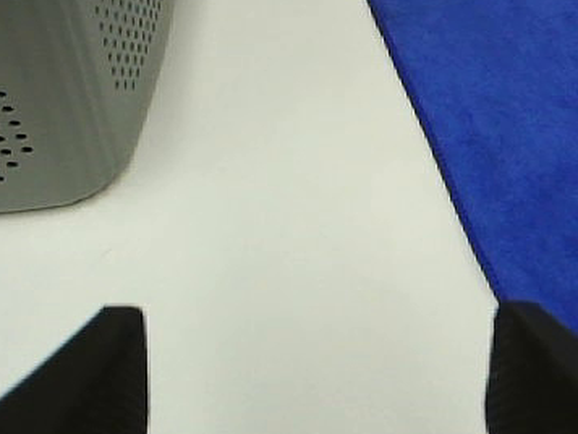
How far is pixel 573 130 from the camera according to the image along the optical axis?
46.8 cm

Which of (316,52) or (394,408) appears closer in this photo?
(394,408)

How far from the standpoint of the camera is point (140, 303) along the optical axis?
1.359 ft

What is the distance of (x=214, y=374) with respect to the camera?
1.280 feet

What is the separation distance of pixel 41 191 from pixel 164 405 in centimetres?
13.4

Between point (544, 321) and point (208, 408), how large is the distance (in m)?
0.290

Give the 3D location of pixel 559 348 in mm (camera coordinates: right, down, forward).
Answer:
(34, 16, 101)

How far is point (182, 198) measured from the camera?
1.481 feet

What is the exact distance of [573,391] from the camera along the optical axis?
9.2 centimetres

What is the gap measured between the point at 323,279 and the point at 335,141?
3.71 inches

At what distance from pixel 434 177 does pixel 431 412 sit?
137 millimetres

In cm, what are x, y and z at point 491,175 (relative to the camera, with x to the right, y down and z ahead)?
(11.5, -2.3, 45.1)

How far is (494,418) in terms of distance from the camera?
0.392 feet

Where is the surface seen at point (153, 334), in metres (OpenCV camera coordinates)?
(-0.067, 0.057, 0.404)

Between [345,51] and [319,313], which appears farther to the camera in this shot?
[345,51]

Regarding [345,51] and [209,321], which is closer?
[209,321]

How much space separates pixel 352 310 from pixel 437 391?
2.26 inches

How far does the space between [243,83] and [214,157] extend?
6.2 centimetres

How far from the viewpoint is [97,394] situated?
0.324ft

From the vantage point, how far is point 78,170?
42.4 centimetres

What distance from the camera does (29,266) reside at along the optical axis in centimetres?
43.0
